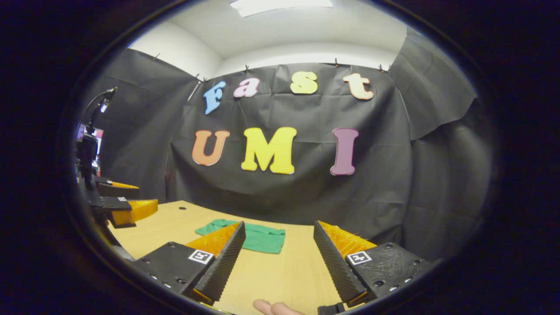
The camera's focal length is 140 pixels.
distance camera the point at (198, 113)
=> 104.8 centimetres
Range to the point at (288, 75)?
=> 90.3 centimetres
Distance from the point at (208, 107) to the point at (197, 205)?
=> 95.6 centimetres
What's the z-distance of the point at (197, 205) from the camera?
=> 89.8 centimetres
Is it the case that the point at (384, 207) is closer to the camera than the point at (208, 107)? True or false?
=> True
